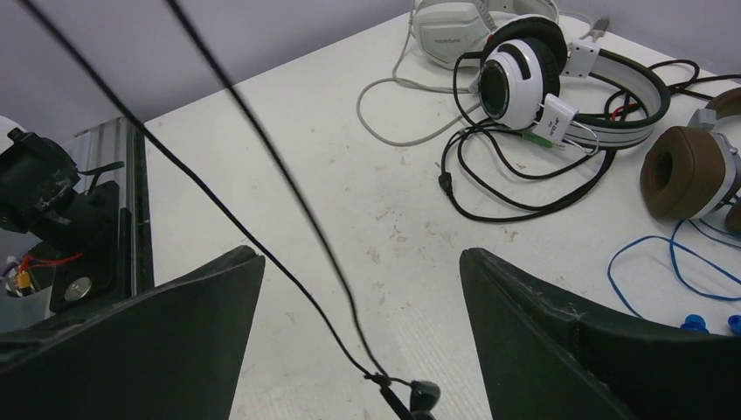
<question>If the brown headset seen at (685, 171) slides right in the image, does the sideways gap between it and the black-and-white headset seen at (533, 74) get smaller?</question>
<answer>no</answer>
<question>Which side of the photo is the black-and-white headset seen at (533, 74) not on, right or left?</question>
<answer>left</answer>
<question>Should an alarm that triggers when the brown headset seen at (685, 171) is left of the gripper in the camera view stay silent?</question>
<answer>yes</answer>
